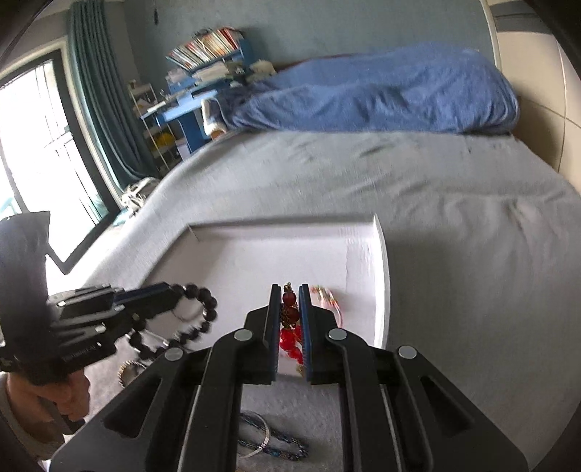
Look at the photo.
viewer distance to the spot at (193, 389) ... 62 mm
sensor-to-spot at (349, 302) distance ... 212 mm
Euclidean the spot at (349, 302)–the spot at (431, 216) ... 194 mm
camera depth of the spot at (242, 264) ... 292 mm
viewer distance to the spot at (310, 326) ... 86 mm
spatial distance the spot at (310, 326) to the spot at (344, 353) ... 21 mm
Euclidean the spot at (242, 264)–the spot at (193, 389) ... 233 mm
